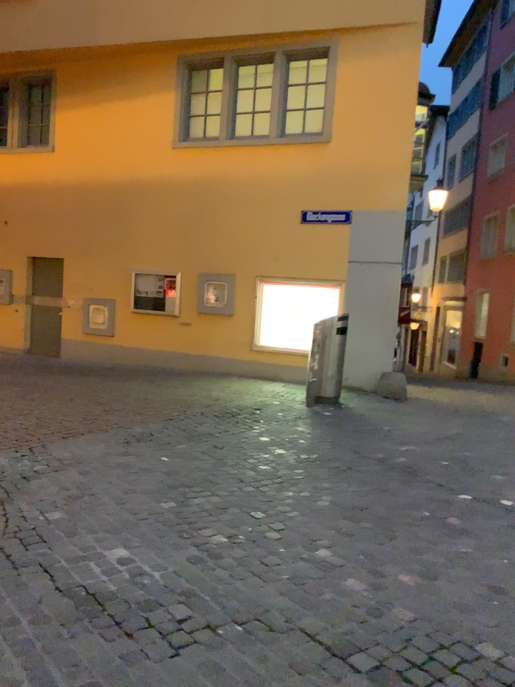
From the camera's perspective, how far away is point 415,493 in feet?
13.7

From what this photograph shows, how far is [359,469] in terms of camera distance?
470cm

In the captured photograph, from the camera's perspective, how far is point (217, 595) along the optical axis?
2586 mm

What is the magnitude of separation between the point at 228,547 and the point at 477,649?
132cm

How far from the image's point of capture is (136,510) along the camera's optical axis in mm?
3541

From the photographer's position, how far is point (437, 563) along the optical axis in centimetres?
304

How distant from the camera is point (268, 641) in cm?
227

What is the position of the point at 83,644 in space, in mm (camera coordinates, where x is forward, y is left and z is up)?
(2178, 665, -1182)

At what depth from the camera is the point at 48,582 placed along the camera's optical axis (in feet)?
8.57

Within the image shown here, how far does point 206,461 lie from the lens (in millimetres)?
4695

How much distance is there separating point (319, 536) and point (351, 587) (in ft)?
1.93

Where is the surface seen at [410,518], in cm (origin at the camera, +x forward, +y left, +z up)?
(369, -100, -118)

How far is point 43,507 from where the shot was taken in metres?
3.49

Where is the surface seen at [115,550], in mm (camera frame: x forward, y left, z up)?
(2977, 740, -1123)
